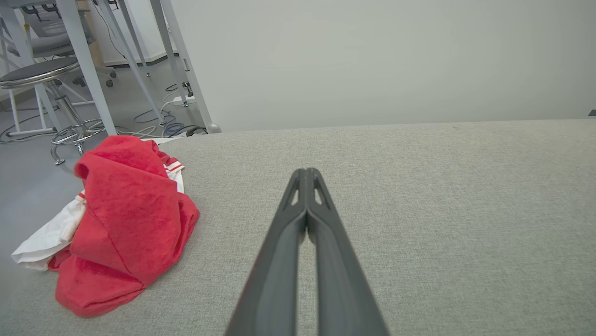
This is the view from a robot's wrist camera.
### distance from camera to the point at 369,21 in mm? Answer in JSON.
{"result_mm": 519}

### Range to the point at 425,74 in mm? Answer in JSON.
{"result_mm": 579}

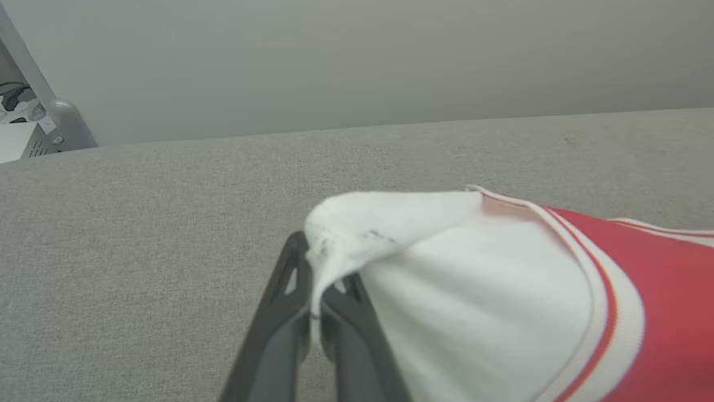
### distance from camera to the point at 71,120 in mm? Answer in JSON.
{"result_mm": 571}

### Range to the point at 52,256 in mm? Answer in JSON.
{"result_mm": 263}

